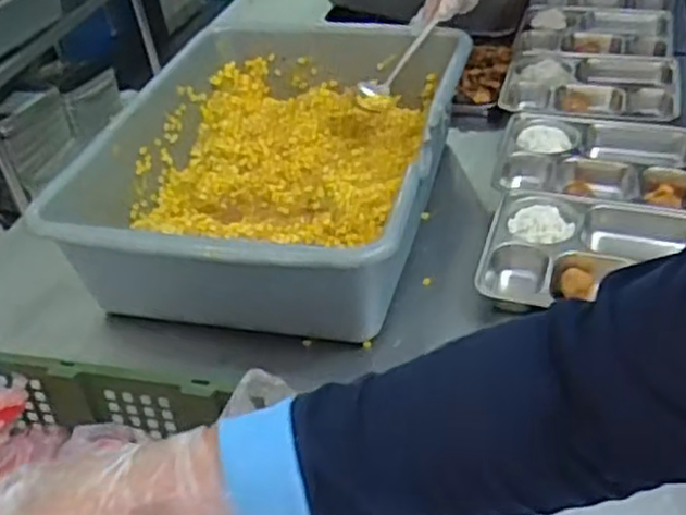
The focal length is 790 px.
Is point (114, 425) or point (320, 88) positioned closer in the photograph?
point (114, 425)

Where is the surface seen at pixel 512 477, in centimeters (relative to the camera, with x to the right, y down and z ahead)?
(9.1, 11.8, 42.0)

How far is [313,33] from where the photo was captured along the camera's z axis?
125.1 cm

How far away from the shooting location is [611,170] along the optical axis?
3.686ft

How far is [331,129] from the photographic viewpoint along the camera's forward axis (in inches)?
49.03

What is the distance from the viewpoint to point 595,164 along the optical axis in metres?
1.128

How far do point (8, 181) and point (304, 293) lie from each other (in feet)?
6.077

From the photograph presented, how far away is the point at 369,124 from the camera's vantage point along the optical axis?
127.8cm

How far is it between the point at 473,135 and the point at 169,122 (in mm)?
482

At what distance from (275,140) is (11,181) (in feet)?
4.852

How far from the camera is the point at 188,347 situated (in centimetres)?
96.6

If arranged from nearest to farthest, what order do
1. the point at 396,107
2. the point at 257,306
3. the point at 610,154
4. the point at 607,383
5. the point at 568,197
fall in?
the point at 607,383
the point at 257,306
the point at 568,197
the point at 610,154
the point at 396,107

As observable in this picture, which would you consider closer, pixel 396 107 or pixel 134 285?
pixel 134 285

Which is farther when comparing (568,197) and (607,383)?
(568,197)

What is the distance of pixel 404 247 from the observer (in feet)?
2.829

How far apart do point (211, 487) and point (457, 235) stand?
0.718 m

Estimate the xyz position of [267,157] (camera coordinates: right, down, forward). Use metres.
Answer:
(-0.114, -0.152, 1.212)

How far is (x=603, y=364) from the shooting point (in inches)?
14.80

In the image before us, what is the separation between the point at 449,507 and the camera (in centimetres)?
43.3

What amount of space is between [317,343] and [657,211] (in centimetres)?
47.8

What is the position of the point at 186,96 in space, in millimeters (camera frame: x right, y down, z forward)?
(-239, -247, 1226)

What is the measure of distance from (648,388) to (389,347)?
0.595 meters

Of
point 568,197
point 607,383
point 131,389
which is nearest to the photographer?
point 607,383
